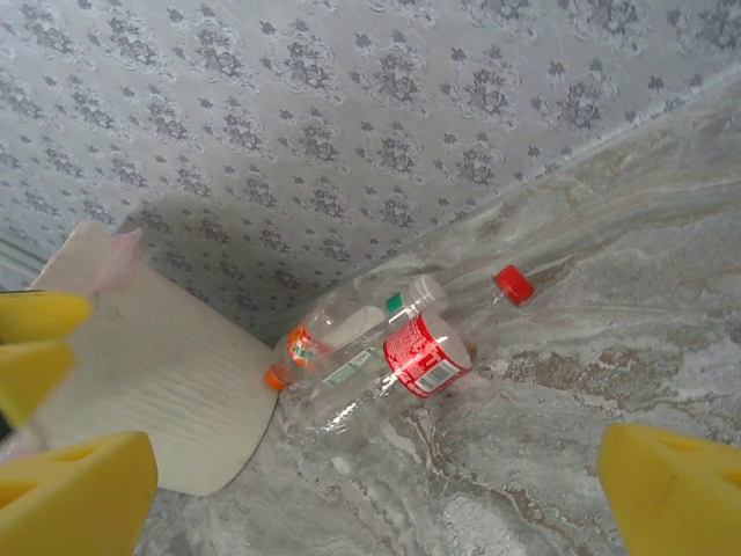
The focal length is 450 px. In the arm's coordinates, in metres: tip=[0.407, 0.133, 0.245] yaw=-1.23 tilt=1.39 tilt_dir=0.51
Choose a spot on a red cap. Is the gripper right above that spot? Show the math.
Red cap: at (511, 280)
Where the gripper would land: below the image
Gap right in the image ≈ -0.018 m
Gap up in the image ≈ 0.216 m
Image right, in the arm's axes = (cos(yaw), sin(yaw)) = (cos(-1.23), sin(-1.23)) = (0.334, -0.942)
Image up, in the arm's axes = (-sin(yaw), cos(yaw)) = (0.942, 0.334)
Move = gap right · image right + gap up · image up = -0.018 · (0.334, -0.942) + 0.216 · (0.942, 0.334) = (0.197, 0.089) m
Goal = tip + move = (0.407, 0.133) + (0.197, 0.089) = (0.604, 0.222) m
Distance to move = √(0.197² + 0.089²) = 0.216 m
Lined up (within 0.02 m)? 0.216 ≥ 0.02, so no
